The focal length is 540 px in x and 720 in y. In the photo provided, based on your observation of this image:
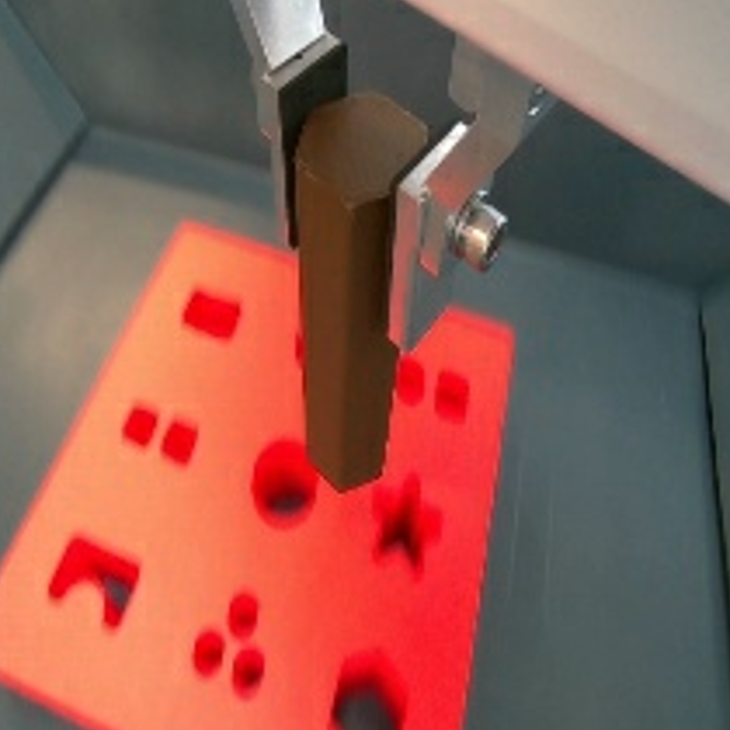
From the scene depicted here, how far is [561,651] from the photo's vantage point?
1.018 ft

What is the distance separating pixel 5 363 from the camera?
36.9 centimetres

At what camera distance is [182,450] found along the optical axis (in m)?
0.31

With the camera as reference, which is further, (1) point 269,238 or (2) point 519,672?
(1) point 269,238

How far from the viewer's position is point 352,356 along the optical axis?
0.492ft

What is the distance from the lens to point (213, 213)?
1.474 feet

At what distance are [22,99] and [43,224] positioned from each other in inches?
3.59

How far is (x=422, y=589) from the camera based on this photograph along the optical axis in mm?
270

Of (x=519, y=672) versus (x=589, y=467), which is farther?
(x=589, y=467)

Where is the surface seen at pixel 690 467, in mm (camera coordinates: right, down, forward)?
(215, 51, 371)

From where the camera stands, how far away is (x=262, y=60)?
4.95 inches

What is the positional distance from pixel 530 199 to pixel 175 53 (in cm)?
29.6

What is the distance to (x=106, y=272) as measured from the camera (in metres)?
0.41

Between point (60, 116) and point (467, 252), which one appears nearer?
point (467, 252)

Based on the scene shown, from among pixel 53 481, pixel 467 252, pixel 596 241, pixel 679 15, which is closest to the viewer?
pixel 679 15

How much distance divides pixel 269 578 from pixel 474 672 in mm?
123

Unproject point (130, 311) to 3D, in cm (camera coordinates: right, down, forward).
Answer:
(-17.7, -3.0, 39.8)

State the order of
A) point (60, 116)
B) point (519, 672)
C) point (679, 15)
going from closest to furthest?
1. point (679, 15)
2. point (519, 672)
3. point (60, 116)

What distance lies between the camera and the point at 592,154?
0.40m

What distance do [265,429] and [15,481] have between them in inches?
6.76

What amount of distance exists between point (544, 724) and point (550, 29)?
0.29 m

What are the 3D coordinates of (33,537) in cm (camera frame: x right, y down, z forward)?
(-17.1, 6.7, 26.7)

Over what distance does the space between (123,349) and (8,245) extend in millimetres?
185
